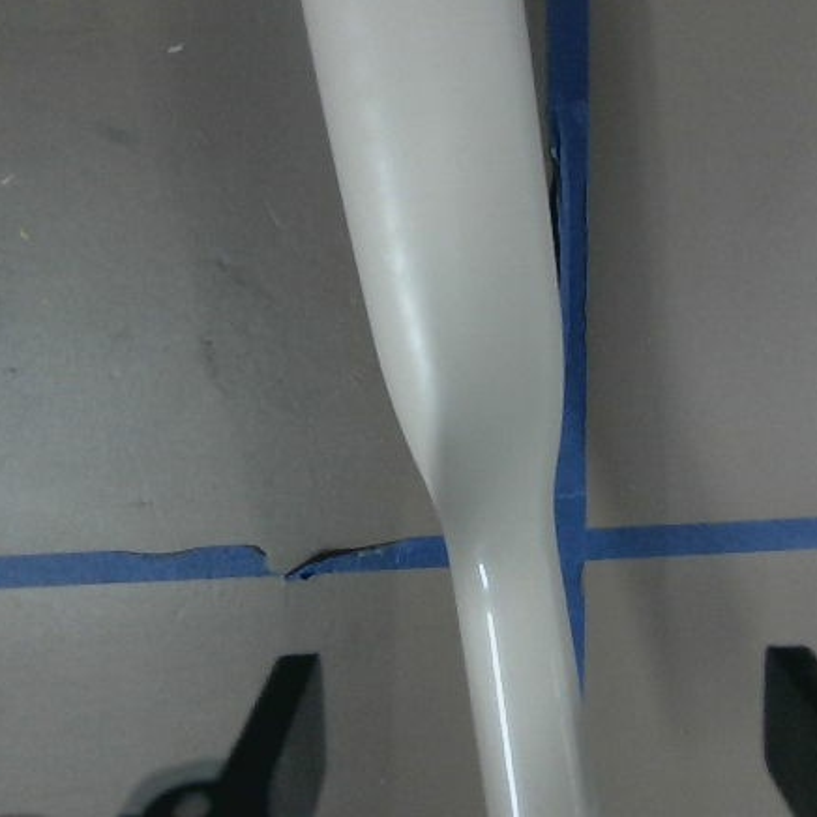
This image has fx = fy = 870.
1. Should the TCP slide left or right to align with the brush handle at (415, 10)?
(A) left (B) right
A
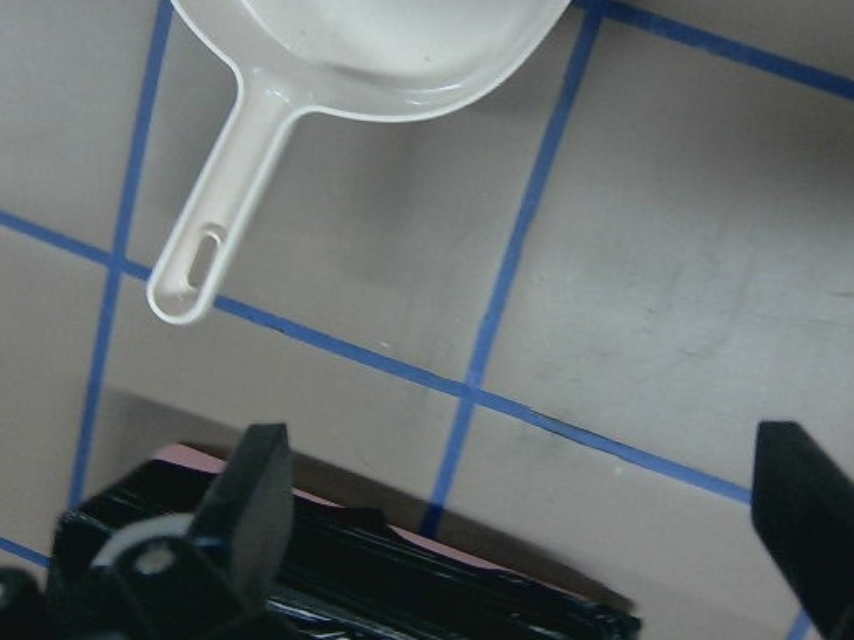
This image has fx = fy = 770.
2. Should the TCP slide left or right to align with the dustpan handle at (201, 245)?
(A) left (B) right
A
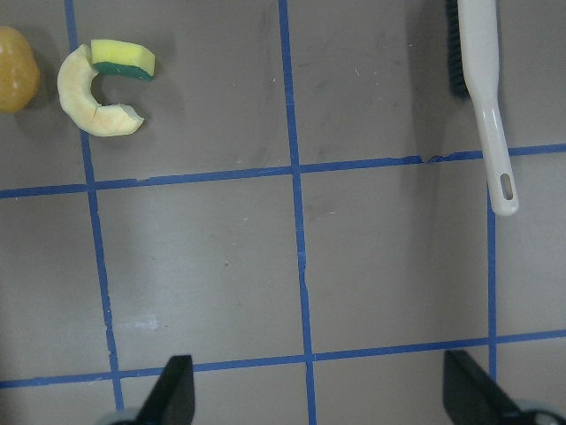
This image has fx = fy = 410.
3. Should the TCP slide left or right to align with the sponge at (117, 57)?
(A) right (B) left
B
